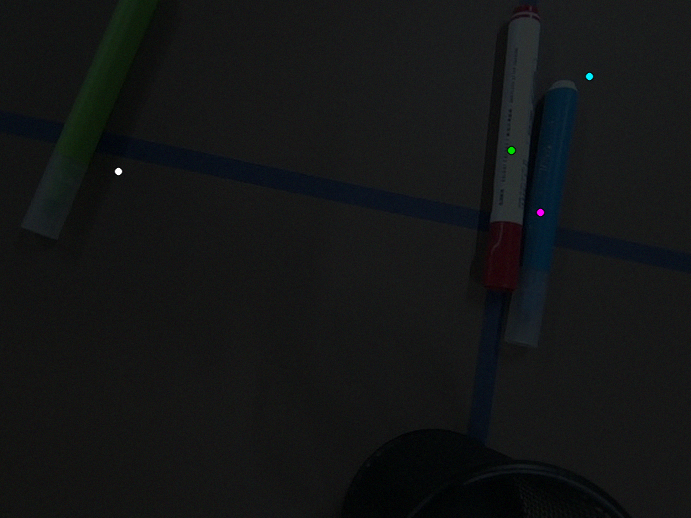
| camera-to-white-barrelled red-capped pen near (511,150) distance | 27.3 cm |
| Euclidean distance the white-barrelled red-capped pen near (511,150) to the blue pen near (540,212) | 3.3 cm |
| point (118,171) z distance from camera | 26.4 cm |
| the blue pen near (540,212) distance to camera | 27.1 cm |
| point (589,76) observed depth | 29.8 cm |
